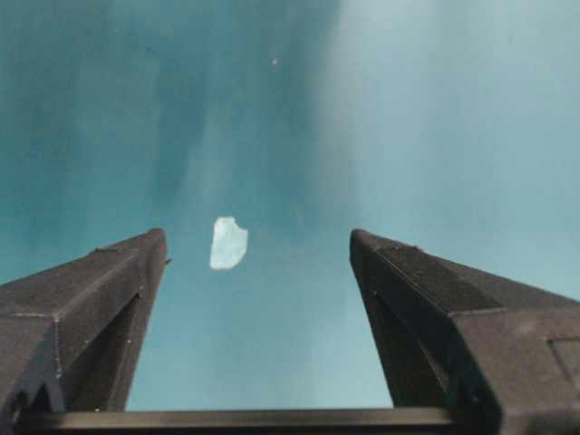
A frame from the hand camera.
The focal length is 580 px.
What's the distance from my viewpoint to the chip? Not visible? Then just say "not visible".
=> 19 cm
